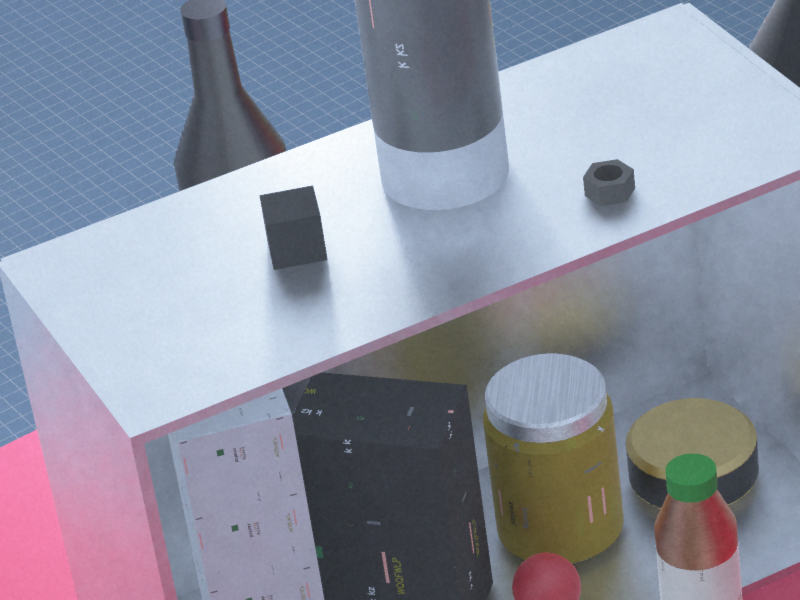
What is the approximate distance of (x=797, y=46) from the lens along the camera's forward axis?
6.437ft

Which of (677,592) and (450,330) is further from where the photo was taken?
(450,330)

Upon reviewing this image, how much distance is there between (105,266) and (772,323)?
458 mm

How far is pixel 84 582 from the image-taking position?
6.238 ft

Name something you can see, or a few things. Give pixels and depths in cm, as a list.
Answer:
- jar (553, 458): 190.3 cm
- can (692, 434): 199.7 cm

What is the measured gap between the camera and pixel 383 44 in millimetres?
1726

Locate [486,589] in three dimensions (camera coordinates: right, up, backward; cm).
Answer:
(5.4, -18.2, -194.0)

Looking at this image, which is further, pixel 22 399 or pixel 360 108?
pixel 360 108

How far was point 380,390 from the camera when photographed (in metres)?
1.866

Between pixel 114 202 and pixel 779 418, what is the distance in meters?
2.109

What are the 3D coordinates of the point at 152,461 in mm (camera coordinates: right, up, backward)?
(-154, -101, -1917)

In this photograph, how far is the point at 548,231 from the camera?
5.749 feet

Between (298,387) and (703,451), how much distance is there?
0.872ft

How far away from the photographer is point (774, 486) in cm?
199.9

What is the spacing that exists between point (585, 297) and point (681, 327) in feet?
0.291

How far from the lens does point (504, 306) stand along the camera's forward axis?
78.30 inches

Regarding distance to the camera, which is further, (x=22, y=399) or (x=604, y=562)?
(x=22, y=399)

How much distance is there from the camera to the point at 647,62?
1.887 m
